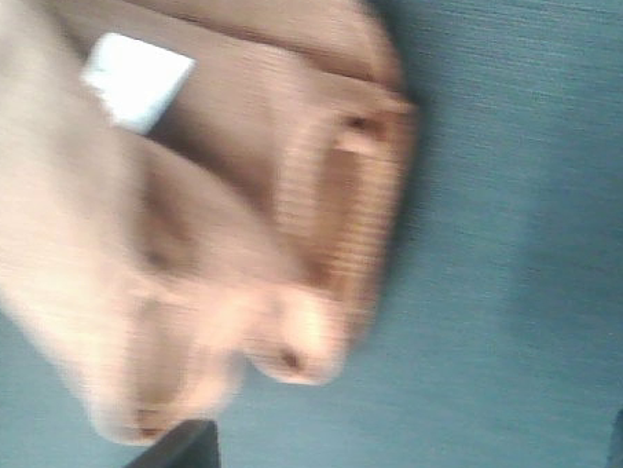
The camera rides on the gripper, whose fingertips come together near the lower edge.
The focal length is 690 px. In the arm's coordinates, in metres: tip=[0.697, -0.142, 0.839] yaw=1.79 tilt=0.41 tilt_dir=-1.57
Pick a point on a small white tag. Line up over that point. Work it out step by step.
Small white tag: pixel (135, 76)
Where the gripper would land: (524, 315)
Offset right in the picture ≈ -0.129 m
Offset up in the picture ≈ 0.066 m
Picture right, in the arm's axes = (cos(yaw), sin(yaw)) = (cos(1.79), sin(1.79)) = (-0.217, 0.976)
Picture up, in the arm's axes = (-sin(yaw), cos(yaw)) = (-0.976, -0.217)
Move = offset right · picture right + offset up · picture up = -0.129 · (-0.217, 0.976) + 0.066 · (-0.976, -0.217) = (-0.036, -0.140) m
Target = tip + move = (0.697, -0.142) + (-0.036, -0.140) = (0.661, -0.282) m
Length of the move = √((-0.036)² + (-0.140)²) = 0.145 m
Already lined up (within 0.02 m)? 0.145 ≥ 0.02, so no
